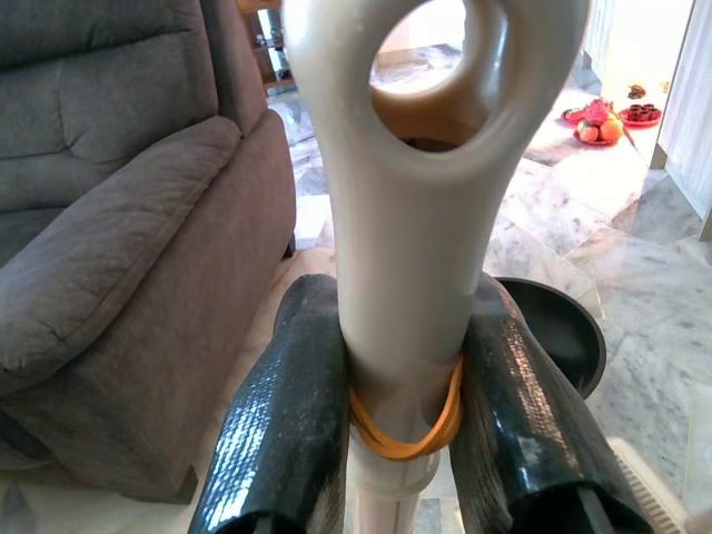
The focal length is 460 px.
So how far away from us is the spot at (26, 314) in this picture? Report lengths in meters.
0.558 m from the camera.

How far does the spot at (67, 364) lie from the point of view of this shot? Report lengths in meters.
About 0.583 m.

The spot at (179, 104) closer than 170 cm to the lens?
Yes.

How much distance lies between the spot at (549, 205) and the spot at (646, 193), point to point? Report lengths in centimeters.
roughly 28.9 cm

